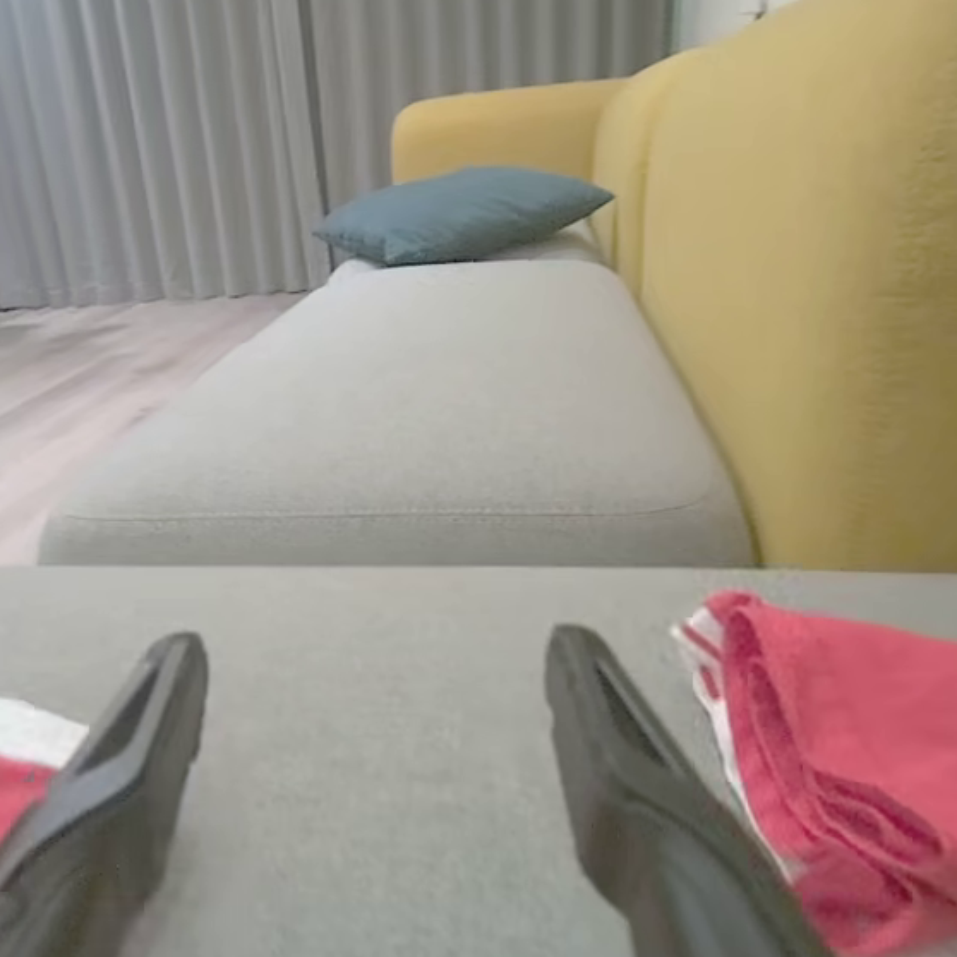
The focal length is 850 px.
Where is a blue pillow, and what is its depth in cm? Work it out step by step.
Location: (481, 210)
Opposite edges: (333, 245), (596, 185)
Apparent size = √((596 − 333)² + (245 − 185)²) = 270 px
Real size ≈ 53.6 cm
Depth = focal length × real size ÷ apparent size = 850 × 53.6 ÷ 270 = 168.7 cm
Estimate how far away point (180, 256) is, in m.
3.773
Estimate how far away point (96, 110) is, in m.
3.549
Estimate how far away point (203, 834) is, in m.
0.264
